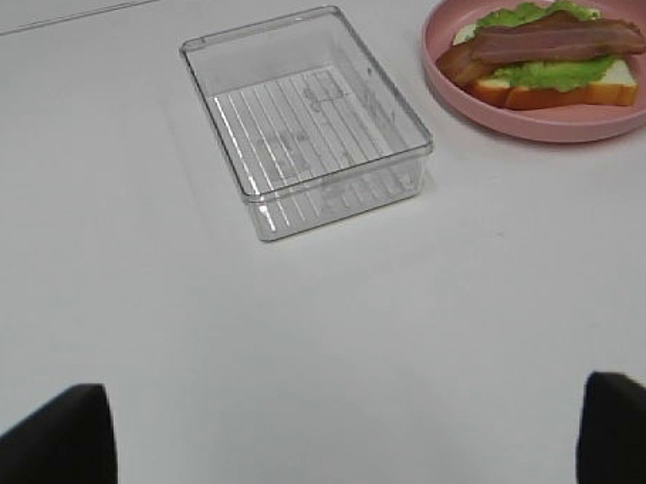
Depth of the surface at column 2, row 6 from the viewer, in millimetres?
693 millimetres
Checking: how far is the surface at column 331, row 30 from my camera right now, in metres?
0.575 metres
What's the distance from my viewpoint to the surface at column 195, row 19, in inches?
26.1 inches
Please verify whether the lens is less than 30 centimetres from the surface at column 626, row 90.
nope
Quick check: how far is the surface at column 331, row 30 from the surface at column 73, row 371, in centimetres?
33.2 centimetres
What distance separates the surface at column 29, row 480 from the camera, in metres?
0.092 metres
